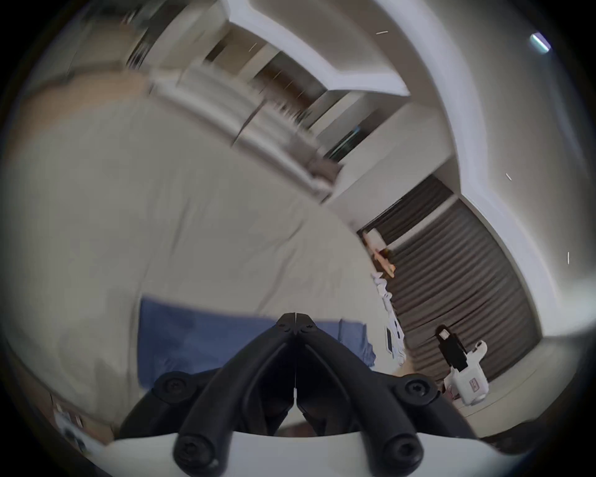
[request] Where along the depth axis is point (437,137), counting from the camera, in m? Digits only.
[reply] 1.587
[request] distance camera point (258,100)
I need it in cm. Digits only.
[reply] 174.1
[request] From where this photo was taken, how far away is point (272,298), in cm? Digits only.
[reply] 40.7
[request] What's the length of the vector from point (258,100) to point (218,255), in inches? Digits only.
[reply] 90.0
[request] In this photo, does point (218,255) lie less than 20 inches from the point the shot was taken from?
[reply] Yes
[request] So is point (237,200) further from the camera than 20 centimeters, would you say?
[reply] Yes
